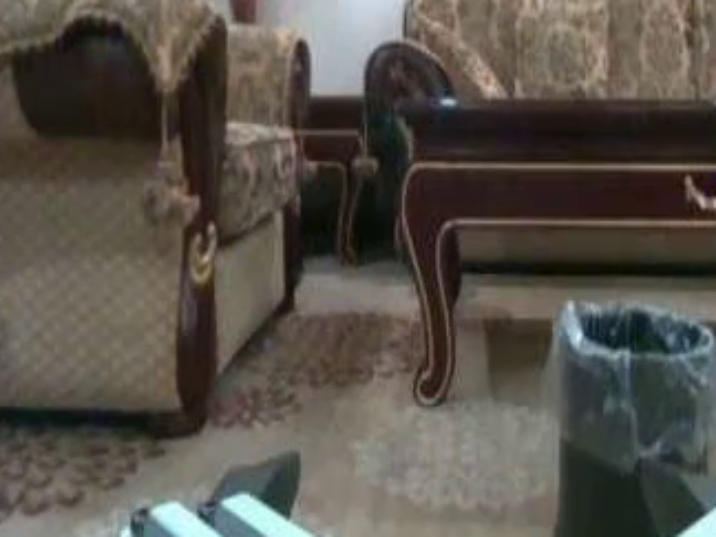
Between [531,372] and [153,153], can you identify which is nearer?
[153,153]

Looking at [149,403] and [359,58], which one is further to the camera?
[359,58]

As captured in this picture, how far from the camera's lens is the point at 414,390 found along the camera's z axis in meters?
1.60

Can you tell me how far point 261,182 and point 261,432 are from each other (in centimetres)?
46.4

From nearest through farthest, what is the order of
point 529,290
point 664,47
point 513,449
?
point 513,449, point 529,290, point 664,47

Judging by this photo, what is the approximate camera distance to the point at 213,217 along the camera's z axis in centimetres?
152.2

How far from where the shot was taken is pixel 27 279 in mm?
1463

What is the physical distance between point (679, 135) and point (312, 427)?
2.922 ft

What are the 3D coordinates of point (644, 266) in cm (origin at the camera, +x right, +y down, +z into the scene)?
(108.3, -0.8, 261.2)

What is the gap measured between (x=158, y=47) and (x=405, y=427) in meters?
0.72

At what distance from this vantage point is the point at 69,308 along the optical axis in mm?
1451

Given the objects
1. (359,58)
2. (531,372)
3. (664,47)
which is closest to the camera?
(531,372)

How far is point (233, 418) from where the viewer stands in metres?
1.57

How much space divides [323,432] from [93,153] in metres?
0.60

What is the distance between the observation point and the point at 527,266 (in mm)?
2662

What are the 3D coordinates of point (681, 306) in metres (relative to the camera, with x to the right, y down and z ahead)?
(1.026, 0.088, 2.178)

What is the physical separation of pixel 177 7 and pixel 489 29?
209.3 cm

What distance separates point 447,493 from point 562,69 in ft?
6.72

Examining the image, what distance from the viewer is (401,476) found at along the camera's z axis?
4.282 ft

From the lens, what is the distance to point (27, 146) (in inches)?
55.46

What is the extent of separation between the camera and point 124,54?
1246 millimetres

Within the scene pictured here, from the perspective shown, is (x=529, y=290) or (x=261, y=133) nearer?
(x=261, y=133)

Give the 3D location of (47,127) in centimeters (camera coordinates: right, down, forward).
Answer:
(-54.0, -18.9, 131.6)
